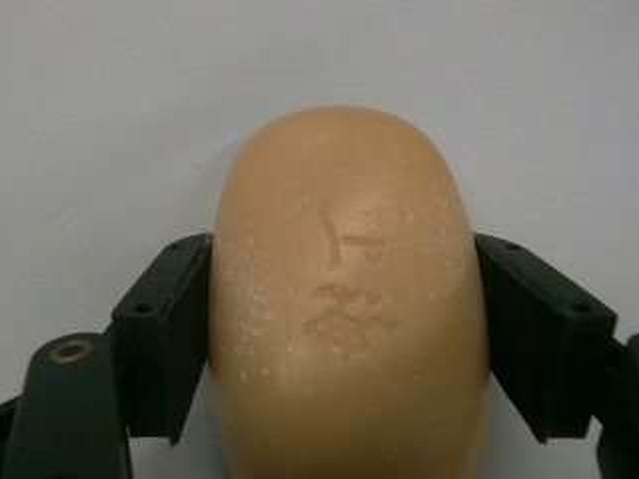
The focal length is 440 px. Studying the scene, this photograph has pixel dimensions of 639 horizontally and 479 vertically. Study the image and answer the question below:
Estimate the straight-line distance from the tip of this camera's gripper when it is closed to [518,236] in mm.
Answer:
53

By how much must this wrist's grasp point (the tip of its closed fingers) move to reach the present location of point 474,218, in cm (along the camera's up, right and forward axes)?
(1.3, 4.1, 1.1)

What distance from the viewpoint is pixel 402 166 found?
0.285 feet

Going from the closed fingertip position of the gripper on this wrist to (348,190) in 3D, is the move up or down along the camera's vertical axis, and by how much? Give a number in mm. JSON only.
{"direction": "up", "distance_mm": 17}

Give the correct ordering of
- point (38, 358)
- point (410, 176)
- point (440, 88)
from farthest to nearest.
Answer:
1. point (440, 88)
2. point (410, 176)
3. point (38, 358)

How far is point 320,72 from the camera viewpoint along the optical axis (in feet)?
0.469

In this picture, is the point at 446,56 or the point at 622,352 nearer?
the point at 622,352

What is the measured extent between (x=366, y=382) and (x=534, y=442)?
0.190 feet

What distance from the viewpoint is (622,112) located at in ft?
0.466

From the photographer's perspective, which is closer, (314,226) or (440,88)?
(314,226)

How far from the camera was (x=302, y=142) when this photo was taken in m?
0.089

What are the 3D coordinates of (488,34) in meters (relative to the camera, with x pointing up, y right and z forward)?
(0.071, 0.058, 0.153)

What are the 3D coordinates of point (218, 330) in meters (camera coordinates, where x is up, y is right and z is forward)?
(-0.017, -0.019, 0.079)

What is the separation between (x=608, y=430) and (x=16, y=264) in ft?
0.443

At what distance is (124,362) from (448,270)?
5.7cm

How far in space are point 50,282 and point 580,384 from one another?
0.120 metres

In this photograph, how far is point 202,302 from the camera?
8.3 cm

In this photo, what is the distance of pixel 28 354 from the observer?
0.339ft

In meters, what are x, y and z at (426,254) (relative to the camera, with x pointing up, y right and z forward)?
(-0.003, 0.019, 0.079)

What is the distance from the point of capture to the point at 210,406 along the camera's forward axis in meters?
0.088

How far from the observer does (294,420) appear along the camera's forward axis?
68 mm

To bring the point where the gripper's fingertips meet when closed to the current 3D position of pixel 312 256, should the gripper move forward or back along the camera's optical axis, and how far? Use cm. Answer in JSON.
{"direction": "back", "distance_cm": 3.7}

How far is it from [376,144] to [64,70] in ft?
0.377

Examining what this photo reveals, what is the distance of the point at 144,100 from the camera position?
13.5cm

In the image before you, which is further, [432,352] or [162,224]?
[162,224]

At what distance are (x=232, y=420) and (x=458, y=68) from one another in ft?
0.424

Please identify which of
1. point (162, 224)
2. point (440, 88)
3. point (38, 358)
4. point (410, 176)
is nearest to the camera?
point (38, 358)
